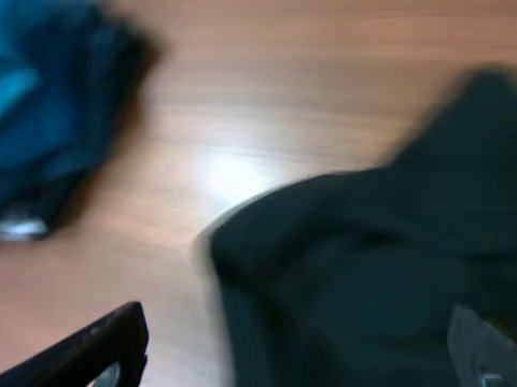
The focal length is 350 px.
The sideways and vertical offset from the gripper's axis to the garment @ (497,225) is 13.1 cm to the right and 4.9 cm down.
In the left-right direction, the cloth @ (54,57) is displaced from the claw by 23.3 cm to the left.
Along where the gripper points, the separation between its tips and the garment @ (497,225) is 13.8 cm.
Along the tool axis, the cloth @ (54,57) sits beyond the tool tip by 26.7 cm.
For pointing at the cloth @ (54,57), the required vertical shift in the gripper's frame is up.
